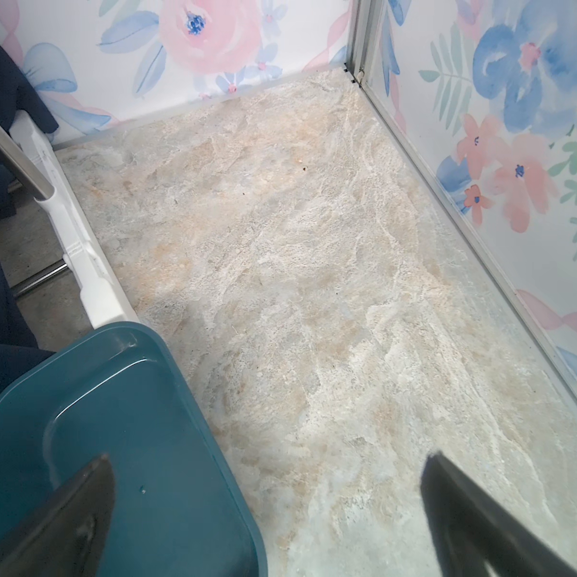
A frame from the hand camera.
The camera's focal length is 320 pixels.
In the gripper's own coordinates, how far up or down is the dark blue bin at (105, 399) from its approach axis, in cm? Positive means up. -14.9
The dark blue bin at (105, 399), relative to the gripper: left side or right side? left
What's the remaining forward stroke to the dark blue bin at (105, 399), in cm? 17.9
